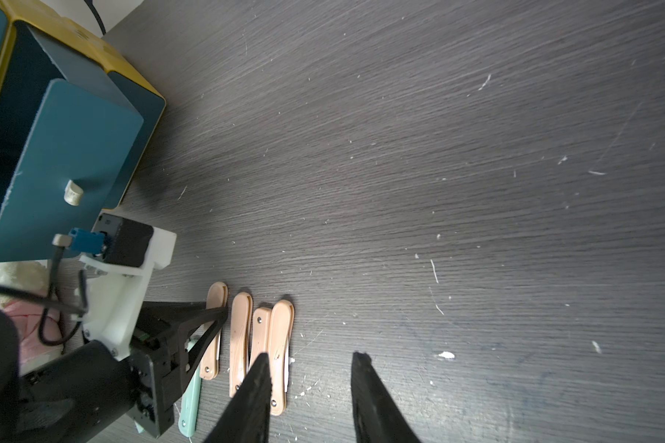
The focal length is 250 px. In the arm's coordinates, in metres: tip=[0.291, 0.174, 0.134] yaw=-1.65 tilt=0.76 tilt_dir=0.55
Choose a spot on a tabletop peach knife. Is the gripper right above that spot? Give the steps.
Tabletop peach knife: at (217, 296)
Going straight down, the gripper lands at: (319, 364)
Gap right in the picture: about -0.196 m
Gap up in the picture: about -0.006 m (measured in the arm's xy plane; from this camera angle, the point appears above the landing spot)
Picture right, in the arm's axes = (cos(yaw), sin(yaw)) = (cos(-1.65), sin(-1.65)) = (-0.079, -0.997)
Picture up, in the arm's axes = (-sin(yaw), cos(yaw)) = (0.997, -0.079)
Move = gap right * picture right + gap up * picture up = -0.196 * (-0.079, -0.997) + (-0.006) * (0.997, -0.079) = (0.010, 0.196) m
Target = tip + move = (0.291, 0.174) + (0.010, 0.196) = (0.301, 0.370) m
Distance to move = sqrt(0.010^2 + 0.196^2) = 0.196 m
Lined up (within 0.02 m)? 0.196 >= 0.02, so no
